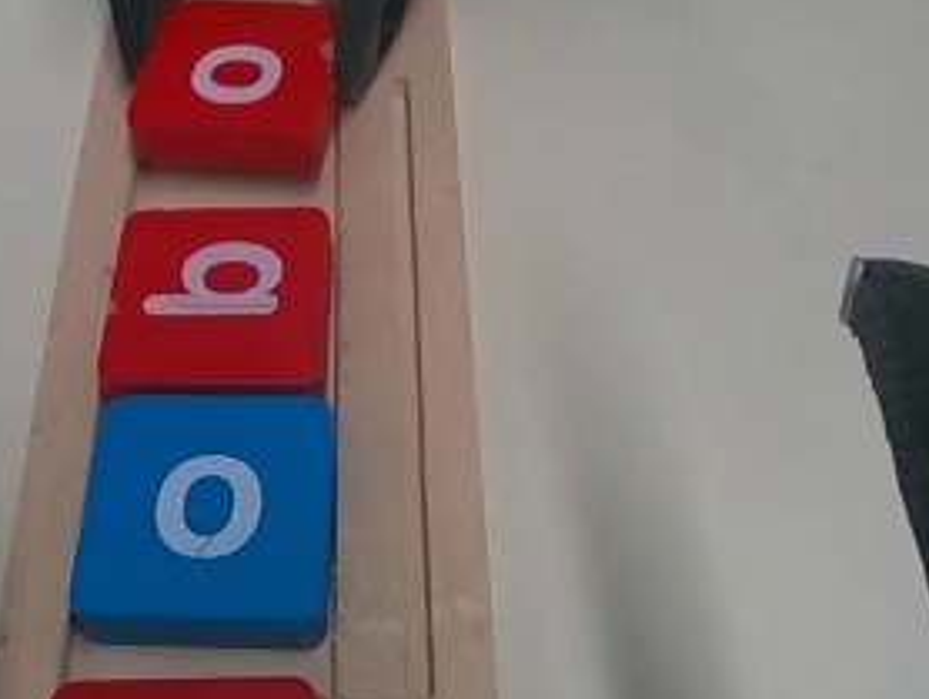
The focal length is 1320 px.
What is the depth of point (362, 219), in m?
0.197
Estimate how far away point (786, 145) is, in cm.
20.6
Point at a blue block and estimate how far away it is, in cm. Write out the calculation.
Pixel: (205, 546)
Edges: (85, 521), (332, 521)
Apparent span = 332 - 85 = 247 px
True span ~ 3.0 cm
Depth = focal length * true span / apparent span = 1320 * 3.0 / 247 = 16.0 cm
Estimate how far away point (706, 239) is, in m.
0.196
